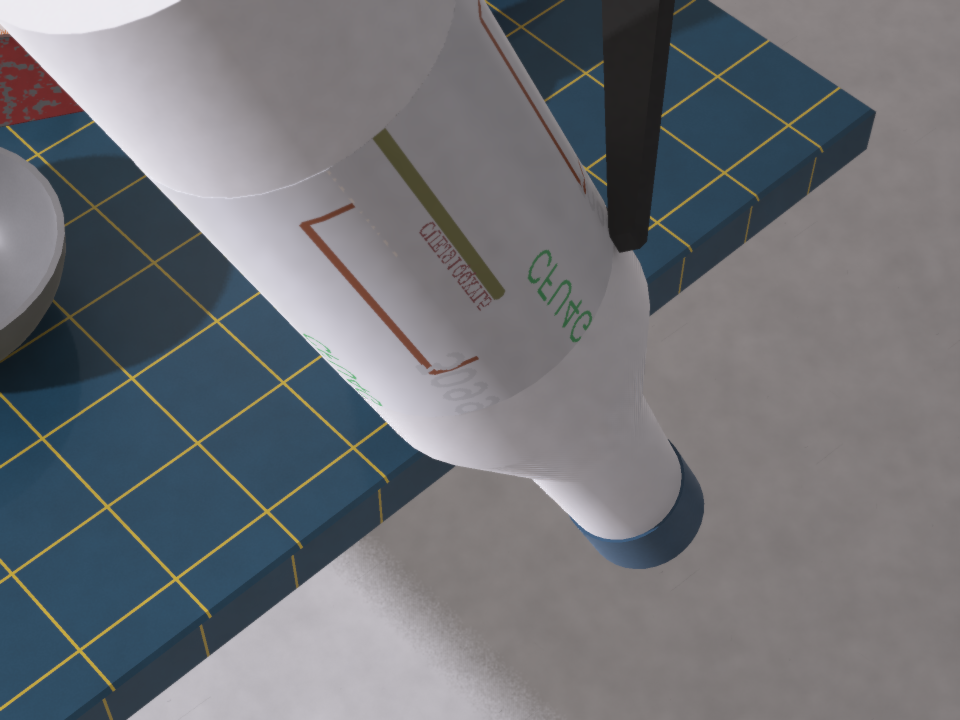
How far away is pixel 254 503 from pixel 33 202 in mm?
170

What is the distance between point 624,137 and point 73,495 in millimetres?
429

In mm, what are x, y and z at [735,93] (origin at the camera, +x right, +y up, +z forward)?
(123, 129, 840)

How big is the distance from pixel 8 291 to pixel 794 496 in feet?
3.119

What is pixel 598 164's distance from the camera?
2.662ft

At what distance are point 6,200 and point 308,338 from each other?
491 millimetres

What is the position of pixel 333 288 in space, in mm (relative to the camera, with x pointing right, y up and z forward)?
(-24, 11, 280)

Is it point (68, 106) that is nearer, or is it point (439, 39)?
point (439, 39)

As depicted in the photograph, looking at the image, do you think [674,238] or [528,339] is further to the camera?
[674,238]

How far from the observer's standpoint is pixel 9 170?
2.466 feet

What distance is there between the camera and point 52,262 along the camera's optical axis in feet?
2.329

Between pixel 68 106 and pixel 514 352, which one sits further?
pixel 68 106

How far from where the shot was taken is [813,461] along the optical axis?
1583mm

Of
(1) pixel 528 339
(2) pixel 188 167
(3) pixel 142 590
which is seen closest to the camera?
(2) pixel 188 167

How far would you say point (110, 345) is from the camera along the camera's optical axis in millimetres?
746

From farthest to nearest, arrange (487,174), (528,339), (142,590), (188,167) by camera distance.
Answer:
(142,590) → (528,339) → (487,174) → (188,167)

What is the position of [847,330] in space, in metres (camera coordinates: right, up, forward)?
(0.353, 0.028, 1.675)

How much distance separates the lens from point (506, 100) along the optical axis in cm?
27.6

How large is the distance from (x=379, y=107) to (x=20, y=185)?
536 millimetres

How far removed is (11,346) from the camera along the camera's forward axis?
2.317 feet

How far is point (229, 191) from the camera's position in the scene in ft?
0.844

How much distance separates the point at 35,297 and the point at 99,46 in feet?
1.600

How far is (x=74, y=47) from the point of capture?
0.756 feet
